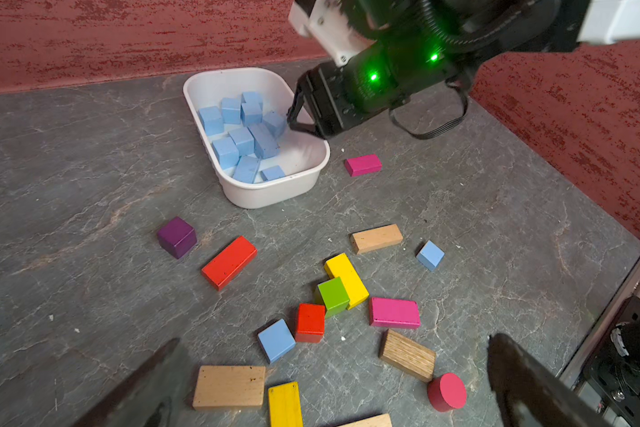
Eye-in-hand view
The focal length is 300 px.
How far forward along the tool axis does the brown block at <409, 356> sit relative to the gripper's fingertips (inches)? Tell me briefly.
About 6.2 inches.
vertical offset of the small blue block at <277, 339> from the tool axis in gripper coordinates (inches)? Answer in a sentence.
Move 7.8 inches down.
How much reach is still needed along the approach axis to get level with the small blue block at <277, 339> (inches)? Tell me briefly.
About 6.0 inches along the axis.
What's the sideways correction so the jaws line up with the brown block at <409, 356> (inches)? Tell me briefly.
Should be 3.2 inches to the right.
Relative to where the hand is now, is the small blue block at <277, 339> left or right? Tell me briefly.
From what I can see, left.
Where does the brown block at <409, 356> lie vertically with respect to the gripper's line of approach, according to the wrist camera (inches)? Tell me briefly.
Estimate: 9.2 inches down.
